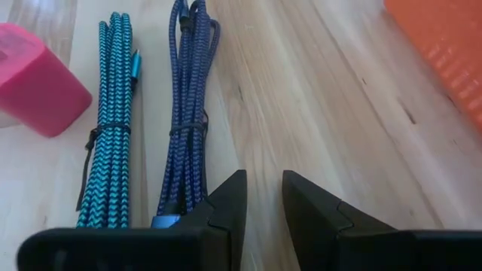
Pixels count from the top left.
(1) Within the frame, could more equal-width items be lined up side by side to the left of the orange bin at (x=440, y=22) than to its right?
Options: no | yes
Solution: yes
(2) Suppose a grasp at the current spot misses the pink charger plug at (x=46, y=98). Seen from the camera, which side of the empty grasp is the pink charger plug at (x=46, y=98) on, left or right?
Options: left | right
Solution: left
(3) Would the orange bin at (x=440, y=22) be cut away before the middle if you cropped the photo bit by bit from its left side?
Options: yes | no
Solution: no
